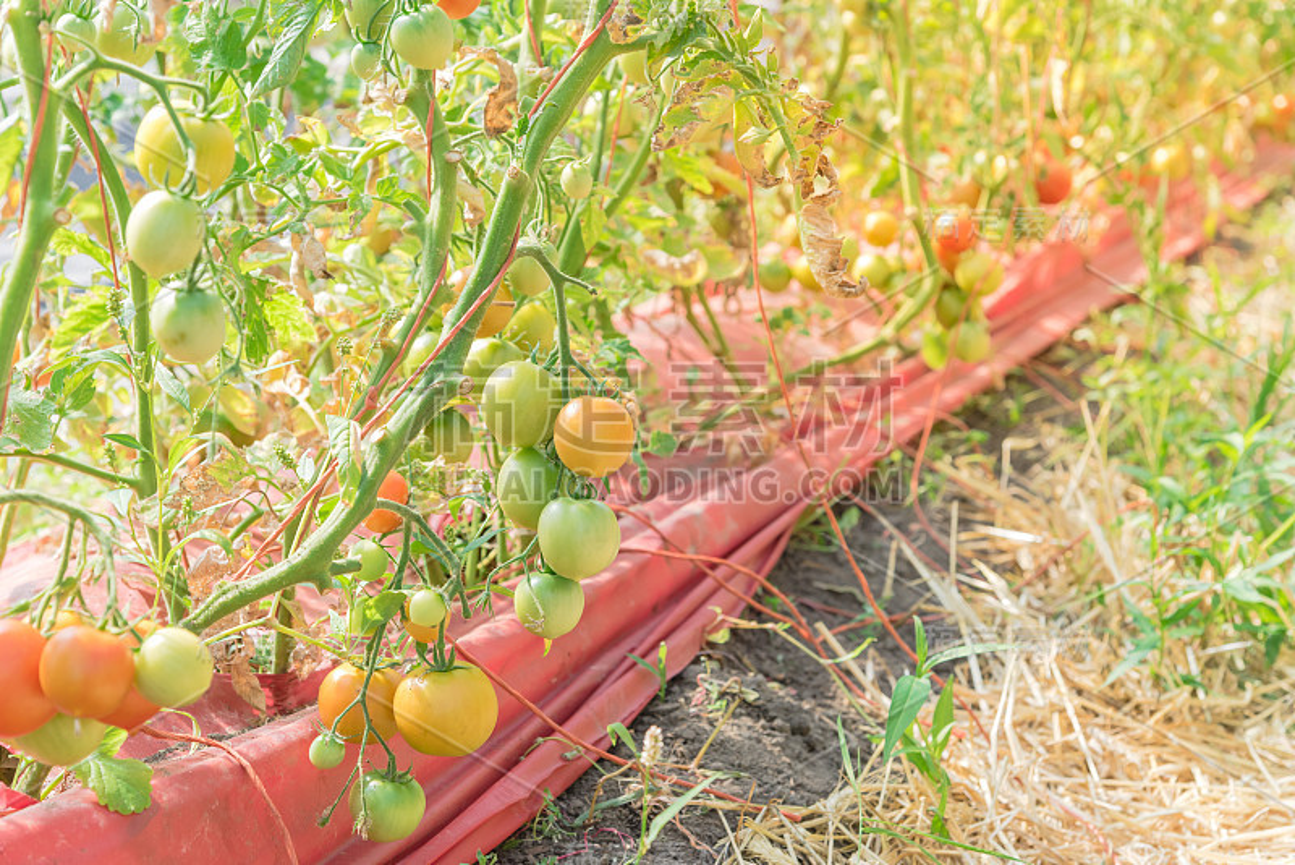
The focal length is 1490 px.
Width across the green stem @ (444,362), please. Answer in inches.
0.8 inches

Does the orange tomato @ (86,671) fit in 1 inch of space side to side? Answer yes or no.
no

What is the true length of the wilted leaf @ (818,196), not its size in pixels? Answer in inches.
7.2 inches

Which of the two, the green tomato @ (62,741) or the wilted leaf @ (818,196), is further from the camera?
the wilted leaf

